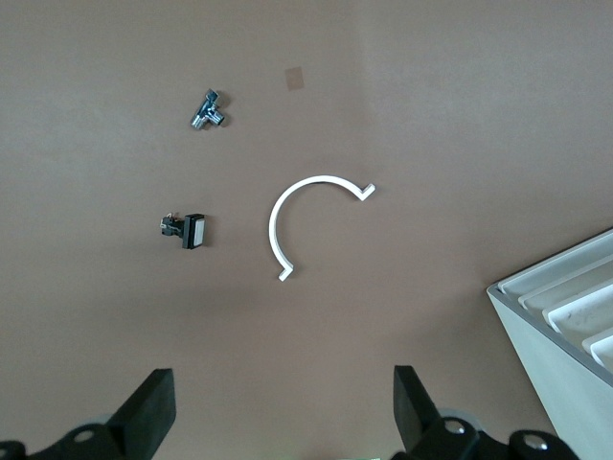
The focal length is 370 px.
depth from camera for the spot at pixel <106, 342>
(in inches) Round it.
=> 24 in
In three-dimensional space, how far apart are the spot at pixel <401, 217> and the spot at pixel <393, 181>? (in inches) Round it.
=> 2 in
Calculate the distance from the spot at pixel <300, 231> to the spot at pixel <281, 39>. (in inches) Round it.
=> 11 in
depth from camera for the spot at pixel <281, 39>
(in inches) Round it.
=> 20 in
